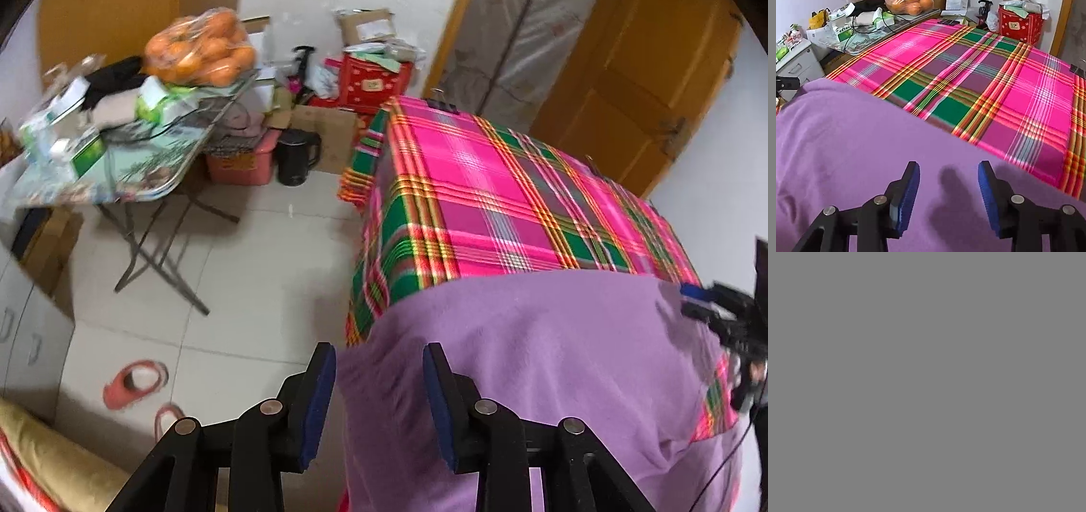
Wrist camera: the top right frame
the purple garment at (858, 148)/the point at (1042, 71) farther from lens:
point at (1042, 71)
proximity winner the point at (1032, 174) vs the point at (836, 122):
point at (1032, 174)
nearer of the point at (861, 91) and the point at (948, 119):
point at (948, 119)
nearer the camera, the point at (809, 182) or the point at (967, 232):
point at (967, 232)
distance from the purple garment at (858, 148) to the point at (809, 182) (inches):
3.1
